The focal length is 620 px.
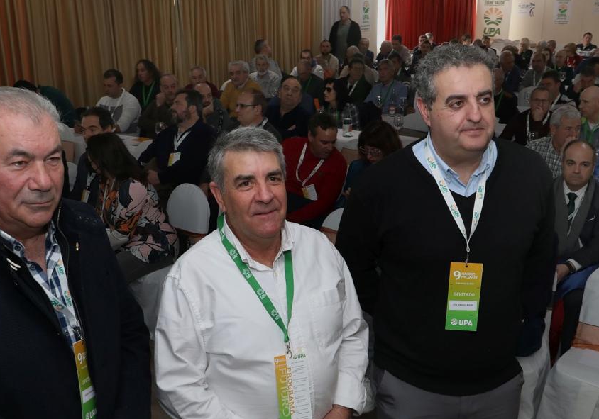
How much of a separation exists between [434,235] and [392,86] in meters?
6.19

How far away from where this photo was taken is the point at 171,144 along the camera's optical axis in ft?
16.3

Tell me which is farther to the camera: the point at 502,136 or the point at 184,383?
the point at 502,136

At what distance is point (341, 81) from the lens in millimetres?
8353

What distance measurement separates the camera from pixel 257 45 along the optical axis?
1036cm

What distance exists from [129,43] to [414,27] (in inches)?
425

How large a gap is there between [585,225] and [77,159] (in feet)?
14.3

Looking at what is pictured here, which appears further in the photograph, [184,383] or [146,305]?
[146,305]

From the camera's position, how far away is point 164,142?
501 cm

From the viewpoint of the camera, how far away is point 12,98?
4.11ft

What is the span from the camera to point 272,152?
153 centimetres

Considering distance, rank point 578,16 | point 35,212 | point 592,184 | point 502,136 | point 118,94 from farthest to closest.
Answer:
point 578,16, point 118,94, point 502,136, point 592,184, point 35,212

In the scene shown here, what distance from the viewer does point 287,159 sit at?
447 cm

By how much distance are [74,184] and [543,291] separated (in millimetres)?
3639

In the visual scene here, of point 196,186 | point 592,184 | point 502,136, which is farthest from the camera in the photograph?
point 502,136

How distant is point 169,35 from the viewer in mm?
10111

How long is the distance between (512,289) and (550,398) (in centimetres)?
140

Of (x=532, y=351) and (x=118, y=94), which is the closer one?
(x=532, y=351)

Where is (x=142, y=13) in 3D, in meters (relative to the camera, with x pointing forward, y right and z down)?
(9.56, -2.43, -3.03)

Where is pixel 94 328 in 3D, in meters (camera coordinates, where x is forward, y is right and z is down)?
(1.36, -0.46, 0.27)

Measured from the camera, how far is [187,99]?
15.8 ft

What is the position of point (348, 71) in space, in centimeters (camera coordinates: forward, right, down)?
(881, 70, -196)

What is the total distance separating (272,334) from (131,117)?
5.94 m
